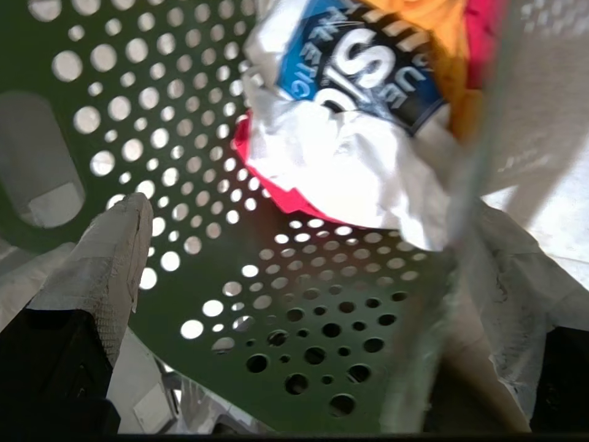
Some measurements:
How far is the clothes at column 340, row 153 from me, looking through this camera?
35.8 centimetres
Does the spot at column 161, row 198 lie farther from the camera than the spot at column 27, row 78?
yes
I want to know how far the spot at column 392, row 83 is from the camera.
30.9 centimetres
